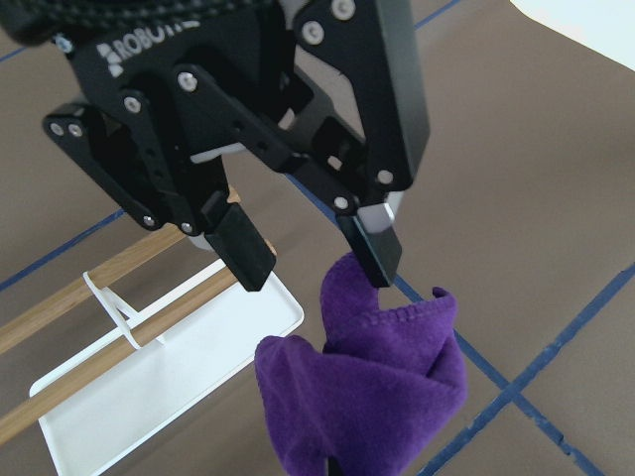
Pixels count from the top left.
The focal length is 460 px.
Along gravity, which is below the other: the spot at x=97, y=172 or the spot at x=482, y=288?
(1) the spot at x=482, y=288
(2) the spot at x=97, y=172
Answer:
1
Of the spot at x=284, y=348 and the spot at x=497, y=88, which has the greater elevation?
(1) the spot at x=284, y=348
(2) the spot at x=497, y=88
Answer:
1
